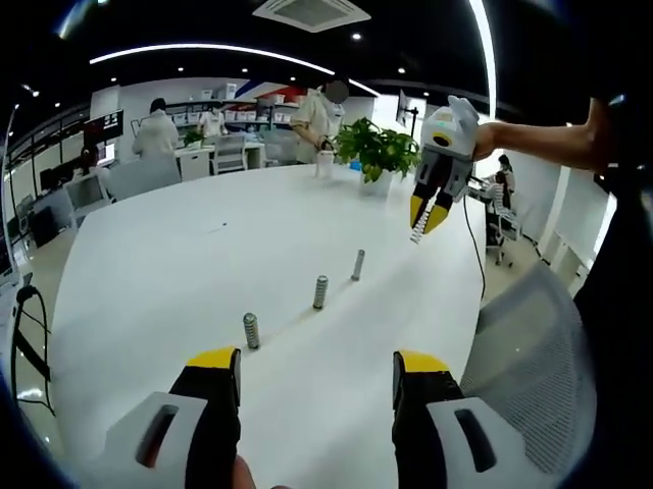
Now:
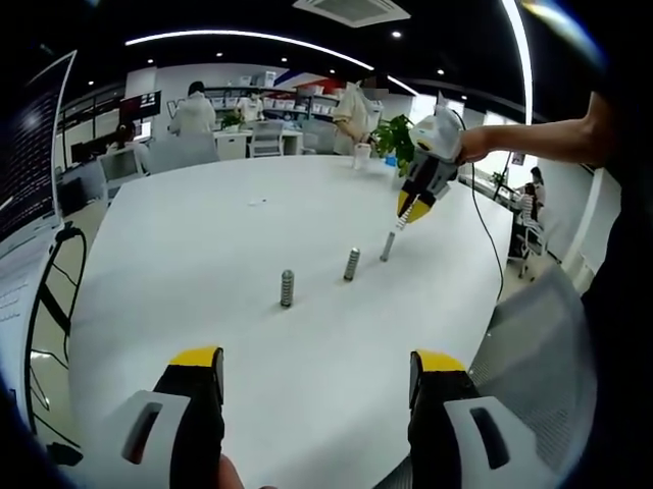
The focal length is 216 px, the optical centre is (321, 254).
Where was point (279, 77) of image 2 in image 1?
[240, 89]
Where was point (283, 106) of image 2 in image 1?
[244, 118]
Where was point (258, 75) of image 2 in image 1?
[219, 88]
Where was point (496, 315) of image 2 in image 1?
[482, 319]
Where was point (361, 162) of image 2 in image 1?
[325, 170]
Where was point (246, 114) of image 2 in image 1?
[208, 129]
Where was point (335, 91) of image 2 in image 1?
[296, 98]
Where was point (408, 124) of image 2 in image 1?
[371, 127]
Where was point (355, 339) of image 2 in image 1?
[335, 375]
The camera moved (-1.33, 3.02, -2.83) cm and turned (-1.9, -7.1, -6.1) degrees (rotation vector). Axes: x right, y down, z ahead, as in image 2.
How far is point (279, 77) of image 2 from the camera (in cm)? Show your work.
Same point in image 1: (240, 89)
Lens distortion: too large to triangulate
Depth by eye ≈ 434.3 cm
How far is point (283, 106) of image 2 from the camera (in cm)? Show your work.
Same point in image 1: (244, 118)
Lens distortion: too large to triangulate
Depth by eye ≈ 470.8 cm
